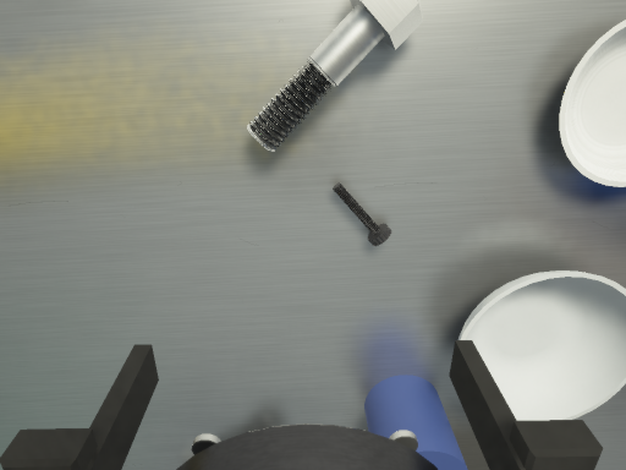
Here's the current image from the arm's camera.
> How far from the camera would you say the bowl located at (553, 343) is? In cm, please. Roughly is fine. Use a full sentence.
From where the picture was taken, the bowl located at (553, 343) is about 29 cm away.
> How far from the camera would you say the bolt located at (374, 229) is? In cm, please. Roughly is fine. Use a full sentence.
From where the picture was taken, the bolt located at (374, 229) is about 25 cm away.
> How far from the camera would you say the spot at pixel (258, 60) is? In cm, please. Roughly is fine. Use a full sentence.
From where the picture was taken, the spot at pixel (258, 60) is about 22 cm away.
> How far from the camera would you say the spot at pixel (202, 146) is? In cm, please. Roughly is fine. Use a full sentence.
From where the picture was taken, the spot at pixel (202, 146) is about 24 cm away.
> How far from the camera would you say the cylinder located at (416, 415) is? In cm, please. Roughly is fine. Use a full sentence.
From where the picture was taken, the cylinder located at (416, 415) is about 27 cm away.
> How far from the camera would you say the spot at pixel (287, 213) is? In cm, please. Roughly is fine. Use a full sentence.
From where the picture was taken, the spot at pixel (287, 213) is about 26 cm away.
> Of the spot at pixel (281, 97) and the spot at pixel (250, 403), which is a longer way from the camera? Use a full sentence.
Seen from the camera, of the spot at pixel (281, 97) and the spot at pixel (250, 403) the further one is the spot at pixel (250, 403).
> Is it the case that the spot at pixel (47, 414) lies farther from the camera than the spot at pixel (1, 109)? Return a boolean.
True
